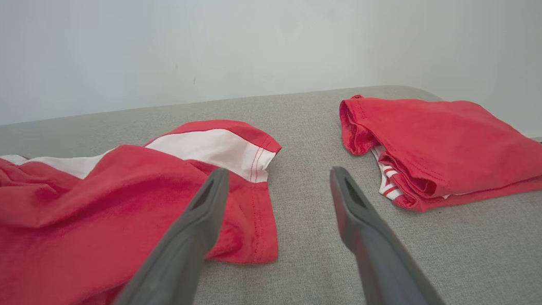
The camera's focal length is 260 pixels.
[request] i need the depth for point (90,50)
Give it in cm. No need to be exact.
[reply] Somewhere near 60 centimetres.
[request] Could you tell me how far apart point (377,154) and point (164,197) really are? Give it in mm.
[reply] Straight line: 217 millimetres.
